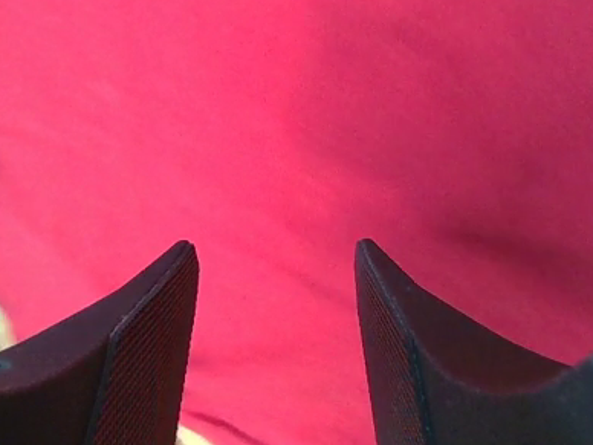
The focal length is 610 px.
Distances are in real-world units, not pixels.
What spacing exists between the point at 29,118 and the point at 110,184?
6.4cm

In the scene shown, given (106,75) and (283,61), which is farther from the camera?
(106,75)

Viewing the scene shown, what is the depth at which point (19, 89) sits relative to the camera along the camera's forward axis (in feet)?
0.936

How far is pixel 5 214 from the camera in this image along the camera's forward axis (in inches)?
13.78

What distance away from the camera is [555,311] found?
0.492ft

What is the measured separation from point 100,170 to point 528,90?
190 mm

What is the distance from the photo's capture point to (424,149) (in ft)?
0.512

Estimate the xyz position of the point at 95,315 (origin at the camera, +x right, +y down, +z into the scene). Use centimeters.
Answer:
(-3.3, 1.5, 9.9)

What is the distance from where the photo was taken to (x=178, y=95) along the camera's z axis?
0.211 metres

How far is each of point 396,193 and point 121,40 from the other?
0.122m

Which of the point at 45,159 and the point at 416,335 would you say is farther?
the point at 45,159

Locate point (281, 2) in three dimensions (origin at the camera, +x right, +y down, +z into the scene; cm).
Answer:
(-0.4, -6.2, 16.7)

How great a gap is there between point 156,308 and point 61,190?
0.686ft

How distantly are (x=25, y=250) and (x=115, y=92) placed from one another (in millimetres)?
158

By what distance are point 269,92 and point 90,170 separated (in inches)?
4.77

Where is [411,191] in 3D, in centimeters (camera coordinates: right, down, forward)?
(3.1, -0.8, 16.4)

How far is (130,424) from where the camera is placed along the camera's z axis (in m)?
0.093

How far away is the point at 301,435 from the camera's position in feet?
0.785

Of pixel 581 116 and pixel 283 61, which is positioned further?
pixel 283 61

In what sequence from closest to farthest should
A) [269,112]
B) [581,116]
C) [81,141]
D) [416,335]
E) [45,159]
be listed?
[416,335] < [581,116] < [269,112] < [81,141] < [45,159]

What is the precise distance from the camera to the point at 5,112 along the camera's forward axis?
303 mm

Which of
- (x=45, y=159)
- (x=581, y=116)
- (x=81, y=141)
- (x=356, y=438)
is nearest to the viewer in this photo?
(x=581, y=116)

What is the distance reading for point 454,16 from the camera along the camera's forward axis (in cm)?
13.7
